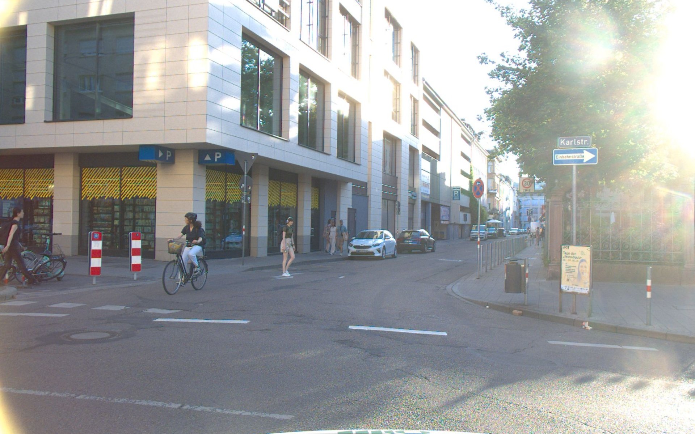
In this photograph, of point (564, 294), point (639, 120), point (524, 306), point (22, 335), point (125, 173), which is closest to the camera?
point (22, 335)

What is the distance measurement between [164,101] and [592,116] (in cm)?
1327

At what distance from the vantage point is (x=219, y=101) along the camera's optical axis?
19.2 metres

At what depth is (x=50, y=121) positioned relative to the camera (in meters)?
20.9

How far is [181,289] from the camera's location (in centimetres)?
1262

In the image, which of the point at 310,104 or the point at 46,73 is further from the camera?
the point at 310,104

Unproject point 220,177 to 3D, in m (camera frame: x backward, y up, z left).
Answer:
(-22.62, 1.31, 5.12)

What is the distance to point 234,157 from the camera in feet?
67.7

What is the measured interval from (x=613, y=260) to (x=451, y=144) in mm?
57045

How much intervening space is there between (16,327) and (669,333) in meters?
10.0

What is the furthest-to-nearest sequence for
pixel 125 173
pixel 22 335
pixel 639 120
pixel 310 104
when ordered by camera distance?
pixel 310 104 > pixel 125 173 > pixel 639 120 > pixel 22 335

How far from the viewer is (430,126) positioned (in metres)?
61.4

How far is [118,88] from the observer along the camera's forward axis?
47.4m

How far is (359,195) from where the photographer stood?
124 ft

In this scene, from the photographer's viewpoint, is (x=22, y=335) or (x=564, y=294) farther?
(x=564, y=294)

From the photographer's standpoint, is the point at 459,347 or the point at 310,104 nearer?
the point at 459,347

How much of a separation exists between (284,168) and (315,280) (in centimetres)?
1105

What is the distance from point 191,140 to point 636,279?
1387 cm

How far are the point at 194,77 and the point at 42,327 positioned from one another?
11967 millimetres

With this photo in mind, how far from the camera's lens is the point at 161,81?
1922 cm

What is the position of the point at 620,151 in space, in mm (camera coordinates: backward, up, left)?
(-15867, 1613, -7246)

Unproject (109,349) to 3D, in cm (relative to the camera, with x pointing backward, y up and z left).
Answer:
(-697, -154, 291)

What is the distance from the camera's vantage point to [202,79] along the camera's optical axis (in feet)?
61.4
